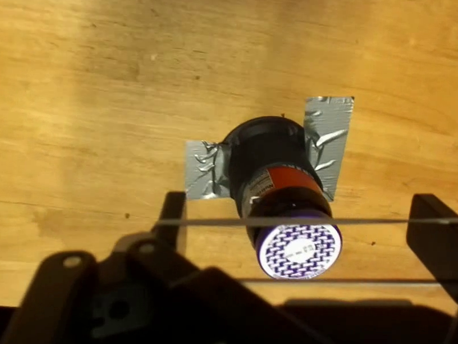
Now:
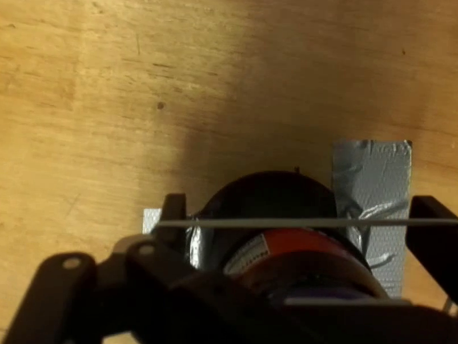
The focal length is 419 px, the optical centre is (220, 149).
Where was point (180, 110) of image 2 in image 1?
[210, 80]
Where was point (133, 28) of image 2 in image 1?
[179, 26]
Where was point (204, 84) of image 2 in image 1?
[226, 63]
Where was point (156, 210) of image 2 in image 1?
[194, 141]
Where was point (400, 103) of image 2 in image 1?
[350, 73]
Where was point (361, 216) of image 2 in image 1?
[318, 141]
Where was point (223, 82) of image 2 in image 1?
[239, 62]
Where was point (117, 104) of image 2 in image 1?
[169, 77]
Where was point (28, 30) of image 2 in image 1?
[105, 28]
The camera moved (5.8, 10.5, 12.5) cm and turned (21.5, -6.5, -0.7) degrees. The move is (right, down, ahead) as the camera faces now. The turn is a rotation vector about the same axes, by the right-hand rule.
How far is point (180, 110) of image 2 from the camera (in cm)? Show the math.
In image 1: (210, 80)
Lens distortion: small
Corrected for the turn = (210, 80) rotated by (-21.5, 6.5, 0.7) degrees = (258, 240)
Disparity in y = 240 − 110 = 130 px
Pixels from centre = 240 − 149 = 91 px
Depth = (focal length × move down − pixels from centre × move ahead) / disparity = (419 × 10.5 − 91 × 12.5) / 130 = (4399.5 − 1137.5) / 130 = 3262 / 130 = 25.1 cm
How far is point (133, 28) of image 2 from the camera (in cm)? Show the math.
In image 1: (179, 26)
Lens distortion: small
Corrected for the turn = (179, 26) rotated by (-21.5, 6.5, 0.7) degrees = (228, 187)
Disparity in y = 187 − 28 = 159 px
Pixels from centre = 187 − 149 = 38 px
Depth = (focal length × move down − pixels from centre × move ahead) / disparity = (419 × 10.5 − 38 × 12.5) / 159 = (4399.5 − 475) / 159 = 3924.5 / 159 = 24.7 cm
